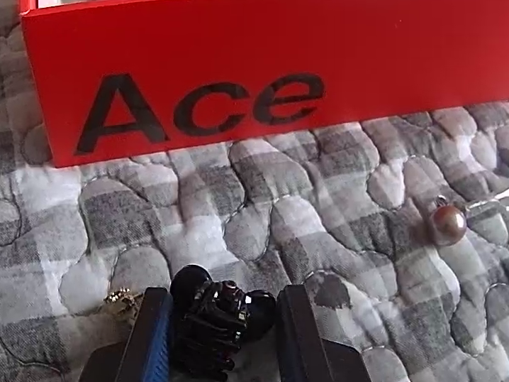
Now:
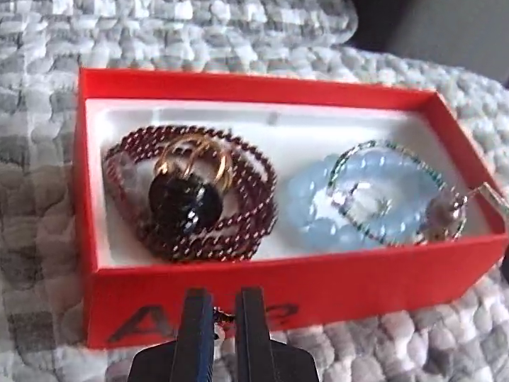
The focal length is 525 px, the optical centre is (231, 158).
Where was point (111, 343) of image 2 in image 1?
[82, 154]
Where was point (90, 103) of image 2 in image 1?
out of view
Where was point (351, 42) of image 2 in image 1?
out of view
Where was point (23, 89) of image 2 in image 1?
out of view
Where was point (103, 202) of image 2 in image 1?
out of view
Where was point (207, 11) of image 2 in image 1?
out of view
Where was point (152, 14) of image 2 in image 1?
out of view
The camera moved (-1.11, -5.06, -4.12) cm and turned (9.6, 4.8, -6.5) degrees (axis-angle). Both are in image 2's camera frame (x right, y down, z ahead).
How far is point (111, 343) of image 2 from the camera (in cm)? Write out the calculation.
In image 1: (82, 154)
Lens distortion: too large to triangulate
Depth by eye ≈ 17.9 cm
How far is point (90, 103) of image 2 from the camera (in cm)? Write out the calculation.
In image 1: out of view, so can't triangulate
Depth by eye ≈ 20.6 cm
